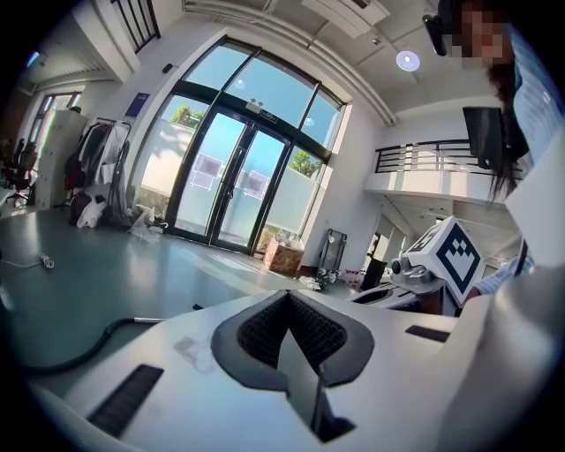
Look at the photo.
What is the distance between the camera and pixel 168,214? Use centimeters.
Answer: Its depth is about 177.6 cm.
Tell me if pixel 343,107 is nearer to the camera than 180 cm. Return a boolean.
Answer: false
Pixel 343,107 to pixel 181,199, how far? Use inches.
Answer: Close to 167.3 in.
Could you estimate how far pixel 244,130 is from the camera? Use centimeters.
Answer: I'd estimate 199.7 cm.
